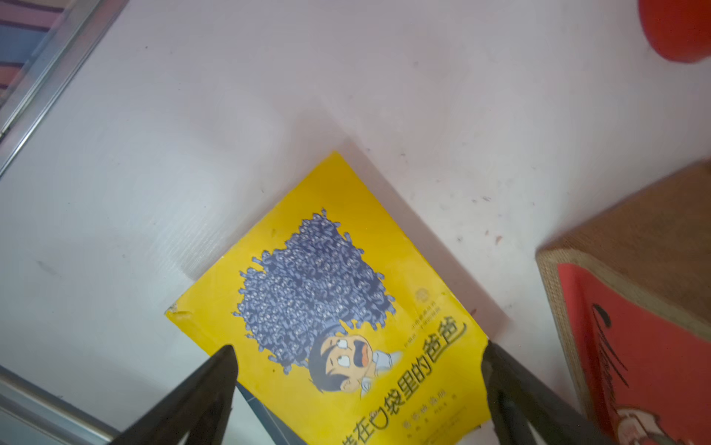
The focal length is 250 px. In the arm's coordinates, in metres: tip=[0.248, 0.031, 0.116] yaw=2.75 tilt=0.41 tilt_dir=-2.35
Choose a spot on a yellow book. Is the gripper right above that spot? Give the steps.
Yellow book: pixel (347, 308)
Going straight down, the gripper lands at: (340, 291)
Gap right in the image ≈ 0.005 m
Gap up in the image ≈ -0.011 m
Image right, in the arm's axes = (cos(yaw), sin(yaw)) = (cos(2.75), sin(2.75)) = (-0.924, 0.382)
Image up, in the arm's axes = (-sin(yaw), cos(yaw)) = (-0.382, -0.924)
Move = gap right * image right + gap up * image up = 0.005 * (-0.924, 0.382) + (-0.011) * (-0.382, -0.924) = (0.000, 0.012) m
Target = tip + move = (0.248, 0.031) + (0.000, 0.012) = (0.248, 0.043) m
Length of the move = sqrt(0.000^2 + 0.012^2) = 0.012 m
Lined up (within 0.02 m)? 0.012 < 0.02, so yes
